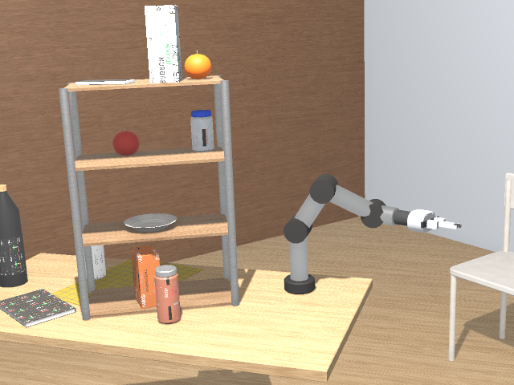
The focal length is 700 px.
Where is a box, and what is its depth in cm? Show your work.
Position in the image: (163, 43)
Opposite edges: (161, 6), (165, 82)
Size in the image = √((165 - 161)² + (82 - 6)²) = 76 px
Real size ≈ 18.9 cm
Depth = focal length · real size / size in the image = 700 · 18.9 / 76 = 174.1 cm
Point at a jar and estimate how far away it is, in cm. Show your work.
Position in the image: (201, 131)
Opposite edges: (201, 110), (203, 151)
Size in the image = √((203 - 201)² + (151 - 110)²) = 41 px
Real size ≈ 11.5 cm
Depth = focal length · real size / size in the image = 700 · 11.5 / 41 = 196.3 cm
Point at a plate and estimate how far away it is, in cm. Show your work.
Position in the image: (150, 221)
Opposite edges: (124, 222), (173, 222)
Size in the image = 173 - 124 = 49 px
Real size ≈ 13.6 cm
Depth = focal length · real size / size in the image = 700 · 13.6 / 49 = 194.3 cm
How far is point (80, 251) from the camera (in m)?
1.836
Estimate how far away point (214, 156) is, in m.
1.876
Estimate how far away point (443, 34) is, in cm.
490.7
